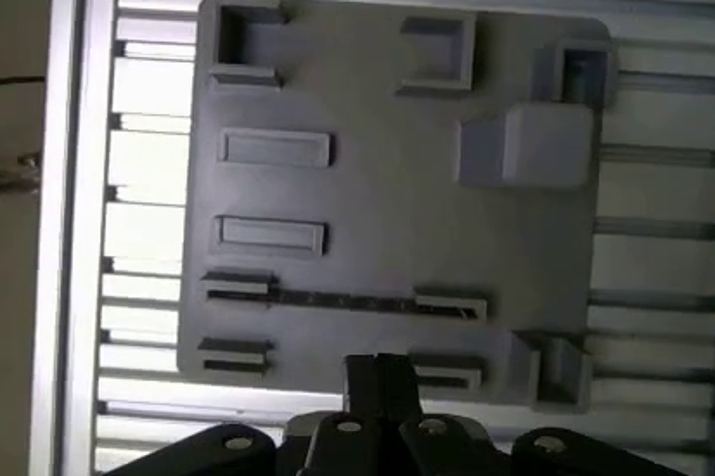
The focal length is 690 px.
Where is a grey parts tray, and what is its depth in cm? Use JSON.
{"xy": [393, 173], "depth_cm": 36.0}
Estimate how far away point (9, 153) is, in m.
1.152
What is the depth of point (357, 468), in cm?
10.0
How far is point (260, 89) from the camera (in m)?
0.360
